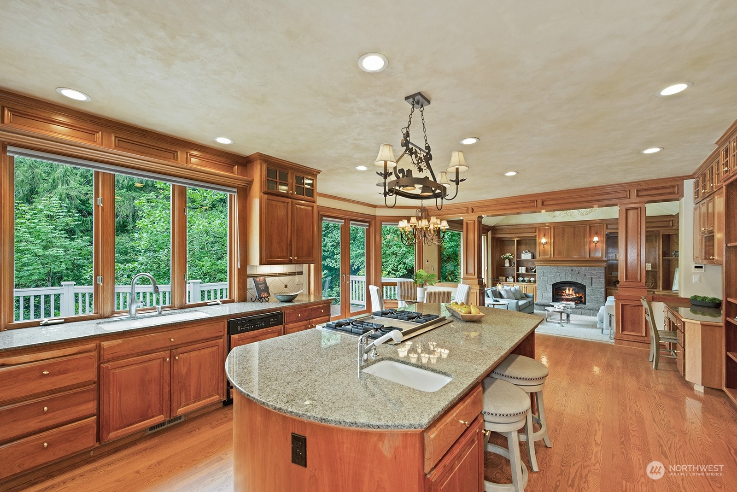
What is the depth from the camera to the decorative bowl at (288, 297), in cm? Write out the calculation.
Opposite edges: (274, 294), (299, 293)
True size across the line of sight ≈ 30.2 cm
Size in pixels = √((299 - 274)² + (294 - 293)²) = 25 px
Focal length ≈ 330 px
Distance = focal length · true size / size in pixels = 330 · 30.2 / 25 = 398.6 cm
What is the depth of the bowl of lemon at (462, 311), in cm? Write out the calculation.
Opposite edges: (445, 306), (484, 315)
True size across the line of sight ≈ 35.8 cm
Size in pixels = √((484 - 445)² + (315 - 306)²) = 40 px
Distance = focal length · true size / size in pixels = 330 · 35.8 / 40 = 295.3 cm
